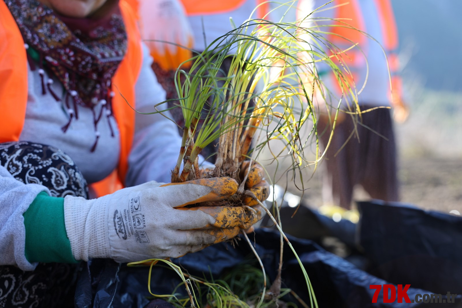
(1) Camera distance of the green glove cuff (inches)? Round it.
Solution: roughly 18 in
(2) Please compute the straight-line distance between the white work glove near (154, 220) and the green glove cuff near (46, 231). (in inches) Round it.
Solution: roughly 4 in
